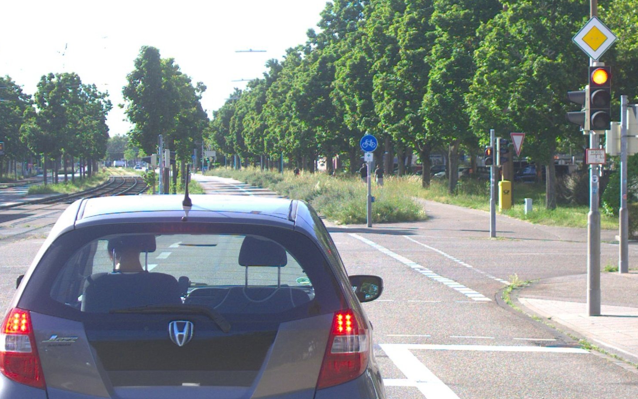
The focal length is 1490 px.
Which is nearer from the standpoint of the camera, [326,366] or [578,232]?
[326,366]

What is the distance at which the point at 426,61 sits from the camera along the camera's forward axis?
75.5 m

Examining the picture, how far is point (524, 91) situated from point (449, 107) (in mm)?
10926

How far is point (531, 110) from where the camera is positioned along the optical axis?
182 feet

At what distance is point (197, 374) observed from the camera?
5759mm

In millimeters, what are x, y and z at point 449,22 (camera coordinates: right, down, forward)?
(5716, -7711, 65667)

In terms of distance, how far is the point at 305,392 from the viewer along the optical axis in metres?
5.76

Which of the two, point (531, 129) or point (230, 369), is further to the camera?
point (531, 129)

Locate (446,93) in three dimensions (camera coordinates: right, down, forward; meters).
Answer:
(5.70, -4.70, 66.63)

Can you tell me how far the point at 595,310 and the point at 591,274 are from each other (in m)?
8.59

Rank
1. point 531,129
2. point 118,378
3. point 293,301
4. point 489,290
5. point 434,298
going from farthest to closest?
point 531,129 → point 489,290 → point 434,298 → point 293,301 → point 118,378

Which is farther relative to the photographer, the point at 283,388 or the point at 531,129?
the point at 531,129

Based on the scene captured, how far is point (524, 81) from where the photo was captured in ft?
172

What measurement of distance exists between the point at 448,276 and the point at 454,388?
1573 centimetres

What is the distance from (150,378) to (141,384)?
0.22 ft

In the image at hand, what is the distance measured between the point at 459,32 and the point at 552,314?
47521mm

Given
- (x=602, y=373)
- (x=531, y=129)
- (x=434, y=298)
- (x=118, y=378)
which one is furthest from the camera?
(x=531, y=129)

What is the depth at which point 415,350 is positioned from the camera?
49.5 ft

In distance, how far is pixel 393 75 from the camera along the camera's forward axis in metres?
78.5

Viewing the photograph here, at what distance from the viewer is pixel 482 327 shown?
18078 millimetres

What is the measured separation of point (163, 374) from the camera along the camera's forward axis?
5.69m

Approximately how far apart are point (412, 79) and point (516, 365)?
64.0 meters

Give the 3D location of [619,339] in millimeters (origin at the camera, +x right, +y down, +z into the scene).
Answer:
(3332, 1543, 16556)
